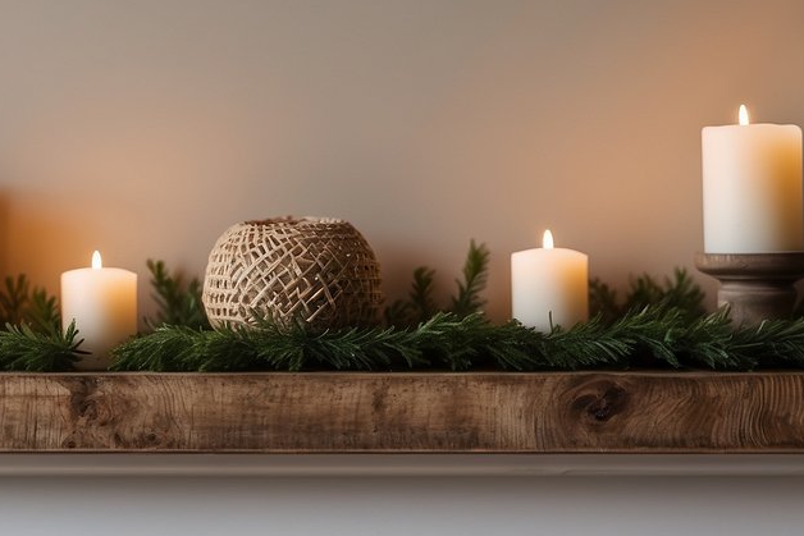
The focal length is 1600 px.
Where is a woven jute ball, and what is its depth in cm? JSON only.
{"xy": [292, 275], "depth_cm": 127.6}
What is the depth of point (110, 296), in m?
1.336
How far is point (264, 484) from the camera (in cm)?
134.2
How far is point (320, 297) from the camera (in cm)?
127.8
